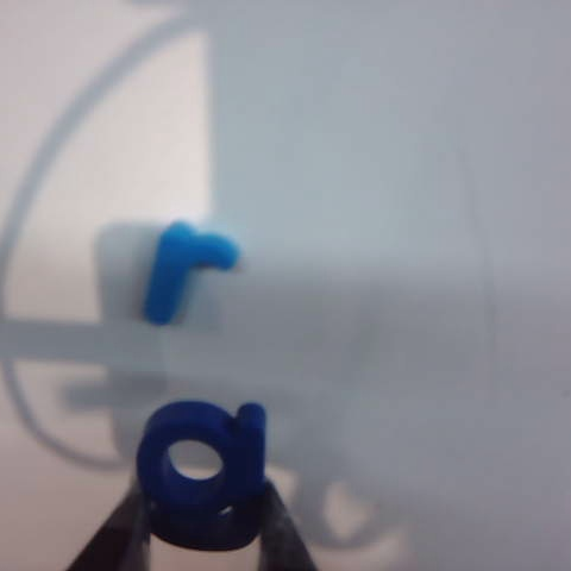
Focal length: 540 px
**Question:** Checking: how far is the dark blue looped letter at [199, 458] from my camera right now?
A. 14 cm
B. 24 cm
**Answer:** A.

